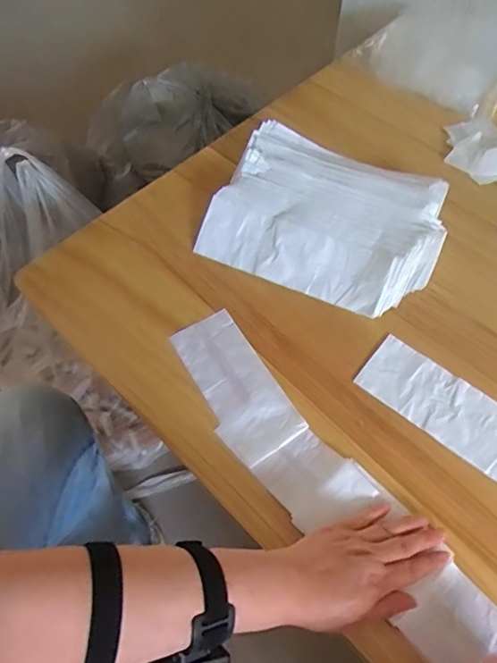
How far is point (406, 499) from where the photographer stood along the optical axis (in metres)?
0.52

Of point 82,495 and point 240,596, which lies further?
point 82,495

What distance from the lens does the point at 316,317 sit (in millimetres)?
644

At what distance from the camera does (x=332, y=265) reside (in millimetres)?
654

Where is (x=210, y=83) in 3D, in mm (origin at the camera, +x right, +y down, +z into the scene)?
(-87, -565, 1173)

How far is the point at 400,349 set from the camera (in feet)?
2.01

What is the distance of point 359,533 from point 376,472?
7.4cm

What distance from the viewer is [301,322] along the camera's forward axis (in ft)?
2.12

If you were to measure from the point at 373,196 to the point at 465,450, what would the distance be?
0.34 meters

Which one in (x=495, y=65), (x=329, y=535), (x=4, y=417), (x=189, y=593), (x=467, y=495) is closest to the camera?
(x=189, y=593)

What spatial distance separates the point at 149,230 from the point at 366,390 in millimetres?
364

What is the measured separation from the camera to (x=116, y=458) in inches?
39.61

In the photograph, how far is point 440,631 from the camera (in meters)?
0.46

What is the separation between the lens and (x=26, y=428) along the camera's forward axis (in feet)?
2.06

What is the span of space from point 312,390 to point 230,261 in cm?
20.7

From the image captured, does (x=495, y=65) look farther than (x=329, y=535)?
Yes

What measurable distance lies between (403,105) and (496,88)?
13.4 cm

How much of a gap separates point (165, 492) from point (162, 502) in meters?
0.02

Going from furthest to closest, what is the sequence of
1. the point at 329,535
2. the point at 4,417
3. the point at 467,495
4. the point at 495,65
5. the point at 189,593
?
the point at 495,65 → the point at 4,417 → the point at 467,495 → the point at 329,535 → the point at 189,593

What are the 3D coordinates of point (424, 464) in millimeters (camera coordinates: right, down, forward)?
(184, 139, 539)

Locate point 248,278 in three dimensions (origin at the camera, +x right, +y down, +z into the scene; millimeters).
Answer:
(-1, -70, 675)

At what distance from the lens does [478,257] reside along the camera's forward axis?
26.88 inches

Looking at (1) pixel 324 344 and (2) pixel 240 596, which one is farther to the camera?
(1) pixel 324 344
